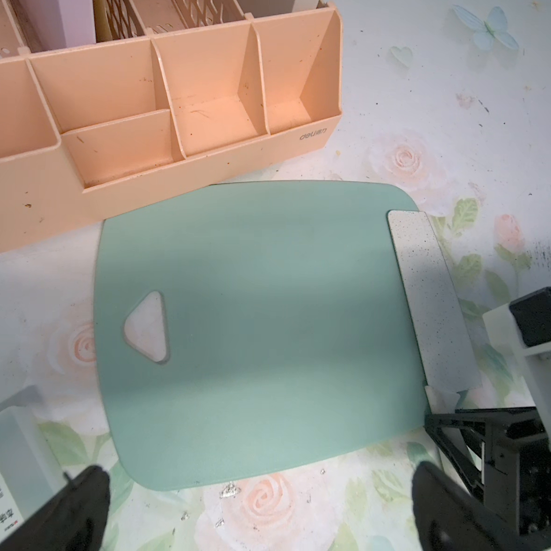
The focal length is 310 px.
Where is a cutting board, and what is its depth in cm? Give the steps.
Pixel: (286, 380)
Edge pixels: (96, 342), (412, 325)
Span in pixels = sqrt((412 - 96)^2 + (342 - 325)^2) = 316 px
True span: about 29.1 cm
Distance from the camera = focal length * true span / span in pixels = 310 * 29.1 / 316 = 28.5 cm
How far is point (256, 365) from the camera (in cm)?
27.3
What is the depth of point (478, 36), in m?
0.469
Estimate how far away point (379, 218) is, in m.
0.341
